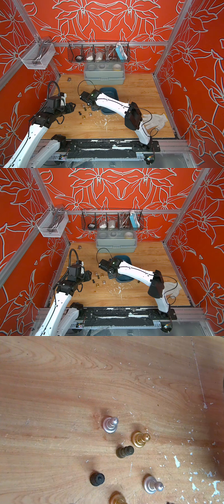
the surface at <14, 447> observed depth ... 24.6 cm
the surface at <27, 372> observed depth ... 27.4 cm
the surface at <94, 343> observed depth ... 32.0 cm
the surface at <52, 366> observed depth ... 28.7 cm
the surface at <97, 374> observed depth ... 30.8 cm
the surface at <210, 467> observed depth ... 33.1 cm
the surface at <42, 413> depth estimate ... 26.6 cm
